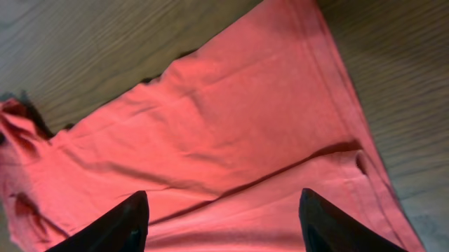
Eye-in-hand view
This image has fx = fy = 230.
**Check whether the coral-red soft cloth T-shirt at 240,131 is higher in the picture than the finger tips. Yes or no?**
yes

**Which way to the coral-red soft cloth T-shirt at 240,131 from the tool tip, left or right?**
right

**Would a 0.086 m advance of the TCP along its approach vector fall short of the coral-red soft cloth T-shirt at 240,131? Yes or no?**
yes

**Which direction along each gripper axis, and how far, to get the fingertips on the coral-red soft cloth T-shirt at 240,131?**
0.018 m to the right; 0.032 m down; 0.137 m forward

